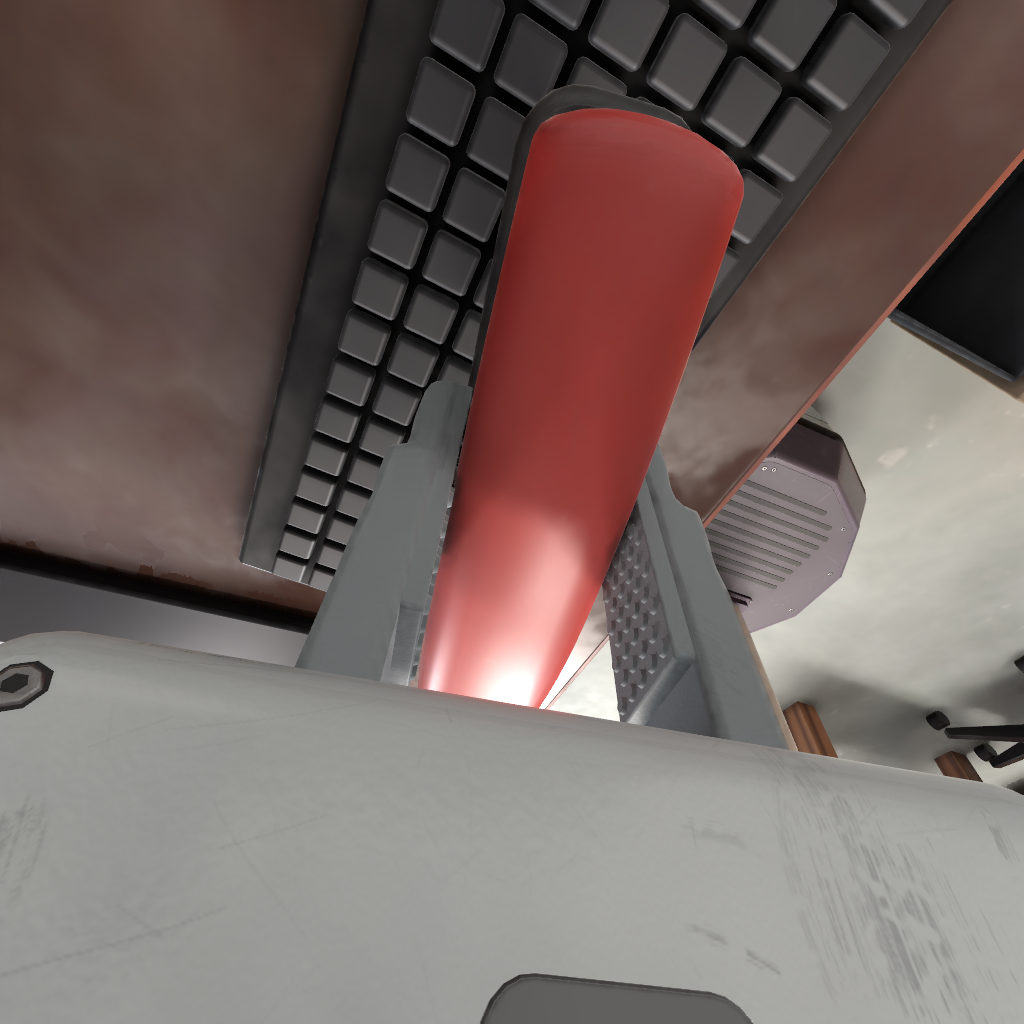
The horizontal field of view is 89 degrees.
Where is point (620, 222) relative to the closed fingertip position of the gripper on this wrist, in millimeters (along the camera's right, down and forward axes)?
(9, -16, -69)

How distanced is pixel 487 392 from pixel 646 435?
2.9cm

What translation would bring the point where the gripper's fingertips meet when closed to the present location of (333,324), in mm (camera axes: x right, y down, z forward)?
(-73, -44, 49)

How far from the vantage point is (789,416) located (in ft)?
0.748

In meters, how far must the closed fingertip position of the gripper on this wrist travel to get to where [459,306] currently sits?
0.070

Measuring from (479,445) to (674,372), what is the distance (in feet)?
0.116

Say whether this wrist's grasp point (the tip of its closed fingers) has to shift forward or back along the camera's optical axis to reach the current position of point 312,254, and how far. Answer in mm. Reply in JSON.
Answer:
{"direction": "forward", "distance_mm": 35}

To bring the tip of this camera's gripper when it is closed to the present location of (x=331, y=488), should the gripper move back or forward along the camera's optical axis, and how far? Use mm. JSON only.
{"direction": "forward", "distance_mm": 88}

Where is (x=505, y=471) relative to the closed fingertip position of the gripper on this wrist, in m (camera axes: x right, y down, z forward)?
(-0.008, 0.019, -0.051)

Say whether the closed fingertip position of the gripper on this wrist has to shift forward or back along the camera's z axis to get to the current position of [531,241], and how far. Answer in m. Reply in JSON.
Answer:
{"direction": "back", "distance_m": 0.066}

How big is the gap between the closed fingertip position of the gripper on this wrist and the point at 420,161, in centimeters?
8.6

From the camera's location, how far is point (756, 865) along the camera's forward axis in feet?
0.139

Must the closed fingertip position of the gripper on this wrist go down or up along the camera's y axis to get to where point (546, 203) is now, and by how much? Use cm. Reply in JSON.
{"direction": "up", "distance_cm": 1.9}

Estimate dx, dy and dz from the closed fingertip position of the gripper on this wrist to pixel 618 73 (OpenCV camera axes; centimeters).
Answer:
(2.4, -9.8, 0.3)

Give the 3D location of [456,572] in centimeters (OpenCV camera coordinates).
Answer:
(-1.1, 1.2, 10.5)

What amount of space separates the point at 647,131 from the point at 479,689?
11.3 centimetres

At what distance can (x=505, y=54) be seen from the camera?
13.9 centimetres

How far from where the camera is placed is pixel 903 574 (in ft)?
4.260

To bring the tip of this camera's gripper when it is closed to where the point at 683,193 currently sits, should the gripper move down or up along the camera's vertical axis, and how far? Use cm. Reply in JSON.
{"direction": "up", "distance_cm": 2.0}

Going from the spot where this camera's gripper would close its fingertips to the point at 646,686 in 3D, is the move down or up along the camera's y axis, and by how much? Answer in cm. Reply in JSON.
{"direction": "down", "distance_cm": 5.4}
